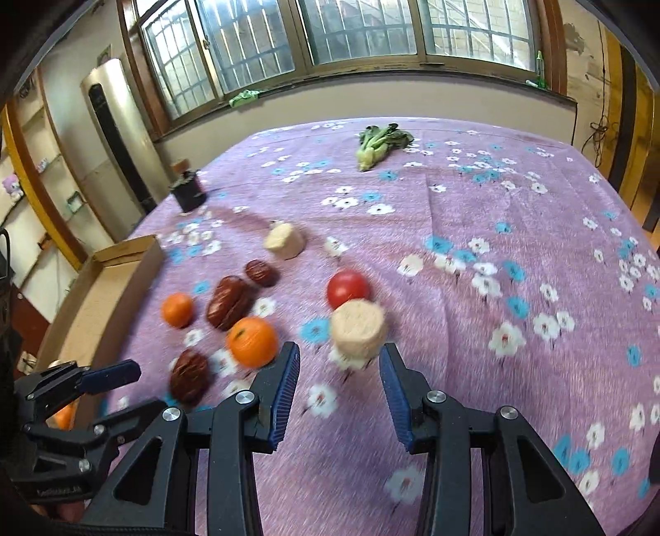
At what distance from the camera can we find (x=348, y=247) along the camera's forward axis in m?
0.219

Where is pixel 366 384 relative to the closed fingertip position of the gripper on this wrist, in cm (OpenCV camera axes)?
(1.7, 2.6, 2.0)

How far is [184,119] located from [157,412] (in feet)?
7.078

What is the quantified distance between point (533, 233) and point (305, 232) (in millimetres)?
237

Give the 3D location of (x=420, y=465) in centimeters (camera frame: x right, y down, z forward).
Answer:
(4.6, 9.9, 10.8)

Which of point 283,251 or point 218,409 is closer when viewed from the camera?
point 218,409

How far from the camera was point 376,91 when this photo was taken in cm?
93.7

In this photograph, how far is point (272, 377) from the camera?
91 millimetres

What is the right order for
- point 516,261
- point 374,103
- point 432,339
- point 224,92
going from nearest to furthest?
1. point 432,339
2. point 516,261
3. point 374,103
4. point 224,92

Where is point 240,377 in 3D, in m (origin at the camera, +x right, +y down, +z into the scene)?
(-0.070, 0.068, 0.166)

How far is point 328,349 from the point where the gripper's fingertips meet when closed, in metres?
0.042

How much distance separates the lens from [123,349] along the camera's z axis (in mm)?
203

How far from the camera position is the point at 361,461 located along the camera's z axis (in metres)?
0.117

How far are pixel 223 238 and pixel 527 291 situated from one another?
0.324 meters

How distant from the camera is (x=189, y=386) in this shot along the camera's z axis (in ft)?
0.493

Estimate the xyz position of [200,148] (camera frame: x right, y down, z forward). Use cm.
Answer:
(-98.1, -98.0, 145.4)

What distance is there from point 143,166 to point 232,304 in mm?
1941

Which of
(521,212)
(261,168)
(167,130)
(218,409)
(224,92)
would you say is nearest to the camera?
(218,409)

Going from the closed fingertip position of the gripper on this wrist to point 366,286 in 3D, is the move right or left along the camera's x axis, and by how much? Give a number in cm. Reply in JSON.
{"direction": "right", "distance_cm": 2.0}

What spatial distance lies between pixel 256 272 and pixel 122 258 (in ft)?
0.975

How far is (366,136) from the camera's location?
38.5 centimetres

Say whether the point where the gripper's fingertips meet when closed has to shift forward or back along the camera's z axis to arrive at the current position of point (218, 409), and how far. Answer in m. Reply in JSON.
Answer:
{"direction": "back", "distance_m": 0.060}

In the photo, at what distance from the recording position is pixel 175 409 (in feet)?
0.211

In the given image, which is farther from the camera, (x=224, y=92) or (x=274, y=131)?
(x=224, y=92)

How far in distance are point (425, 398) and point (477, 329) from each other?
99mm

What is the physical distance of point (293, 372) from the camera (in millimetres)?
104
